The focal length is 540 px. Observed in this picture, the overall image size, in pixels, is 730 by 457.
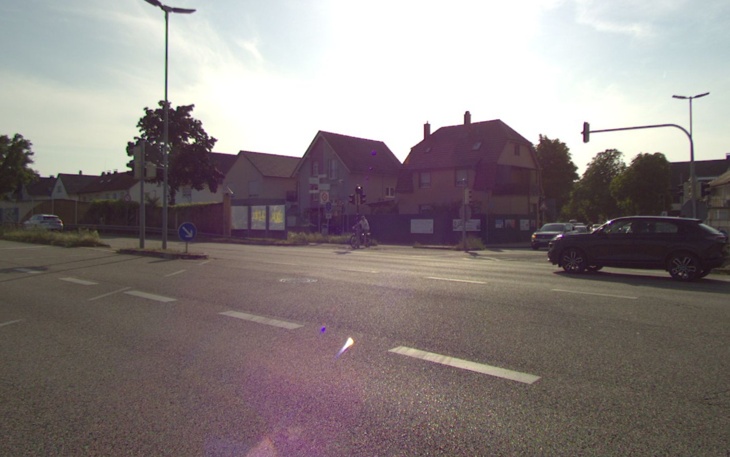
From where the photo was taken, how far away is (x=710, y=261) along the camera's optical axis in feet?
41.7

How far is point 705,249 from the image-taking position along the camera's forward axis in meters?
12.8

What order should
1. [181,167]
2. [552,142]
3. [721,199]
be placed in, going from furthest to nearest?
[721,199] > [552,142] > [181,167]

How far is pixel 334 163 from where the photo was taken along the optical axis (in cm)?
5795

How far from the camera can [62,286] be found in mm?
10345

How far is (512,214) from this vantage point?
4449 centimetres

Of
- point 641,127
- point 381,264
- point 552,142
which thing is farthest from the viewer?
point 552,142

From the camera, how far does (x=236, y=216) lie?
34.7 metres

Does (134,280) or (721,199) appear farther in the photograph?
(721,199)

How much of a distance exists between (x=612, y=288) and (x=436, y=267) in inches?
229

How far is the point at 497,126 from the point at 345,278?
4109cm

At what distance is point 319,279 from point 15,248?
16.3 m

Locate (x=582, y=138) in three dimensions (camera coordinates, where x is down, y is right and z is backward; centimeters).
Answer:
(-392, 970, -2403)

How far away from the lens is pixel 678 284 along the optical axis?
12.3 meters

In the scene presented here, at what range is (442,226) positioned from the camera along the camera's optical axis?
3926 cm

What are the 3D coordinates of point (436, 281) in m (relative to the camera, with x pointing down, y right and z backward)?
(1.07, 1.52, -11.48)

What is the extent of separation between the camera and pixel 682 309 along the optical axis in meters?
8.26

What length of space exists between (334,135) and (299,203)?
8.48 metres

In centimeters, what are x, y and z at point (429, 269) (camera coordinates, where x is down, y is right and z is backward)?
(110, 179, -1519)

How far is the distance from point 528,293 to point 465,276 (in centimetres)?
327

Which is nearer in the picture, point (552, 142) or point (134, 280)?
point (134, 280)

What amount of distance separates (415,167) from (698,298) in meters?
41.5

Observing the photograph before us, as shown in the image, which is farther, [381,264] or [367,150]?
[367,150]
